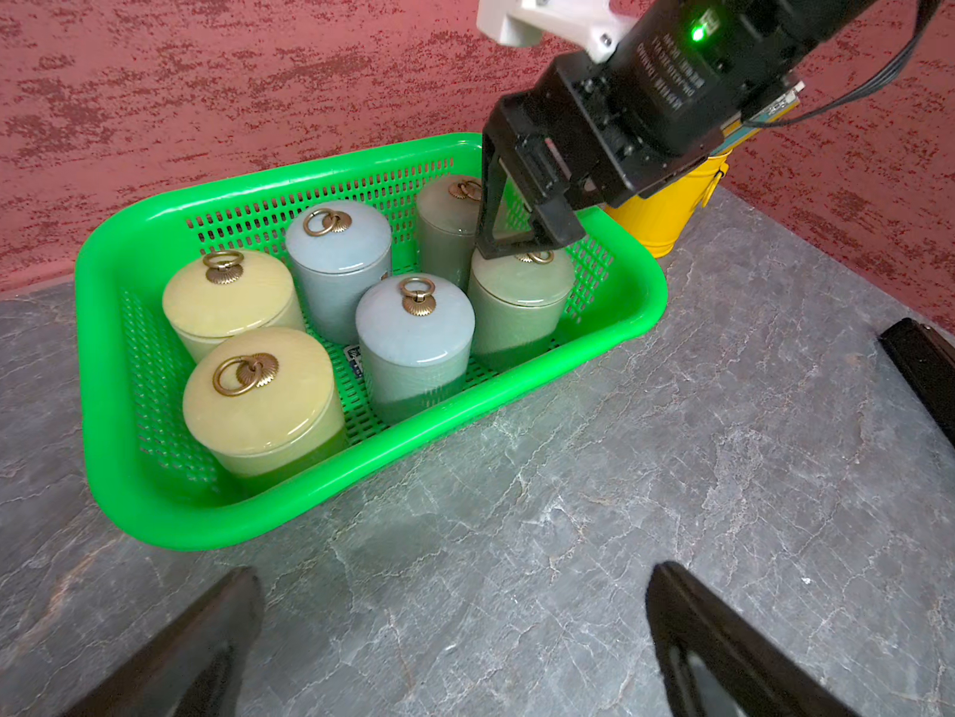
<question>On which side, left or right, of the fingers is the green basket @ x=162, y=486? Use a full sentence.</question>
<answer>Compared with the jaws, the green basket is off to the left.</answer>
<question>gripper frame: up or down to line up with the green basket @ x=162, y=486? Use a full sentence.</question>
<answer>In the tool frame, pointing straight at the green basket @ x=162, y=486 requires the gripper to move down.</answer>
